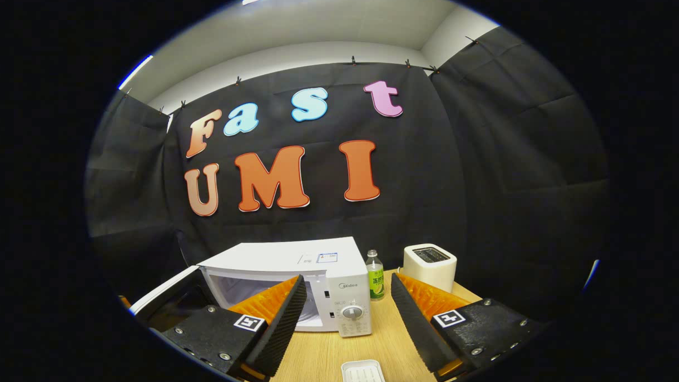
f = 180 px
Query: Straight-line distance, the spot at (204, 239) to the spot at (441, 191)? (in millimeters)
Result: 1291mm
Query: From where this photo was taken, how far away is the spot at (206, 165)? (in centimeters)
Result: The camera is 77.1cm from the spot at (206, 165).
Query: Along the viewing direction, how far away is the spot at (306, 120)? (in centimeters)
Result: Somewhere near 78.1cm.
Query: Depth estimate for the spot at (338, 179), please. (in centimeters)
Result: I'd say 76.1cm.
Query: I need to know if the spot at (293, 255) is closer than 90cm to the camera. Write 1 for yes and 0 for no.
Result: 1
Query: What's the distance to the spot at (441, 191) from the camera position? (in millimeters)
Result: Its depth is about 756mm.
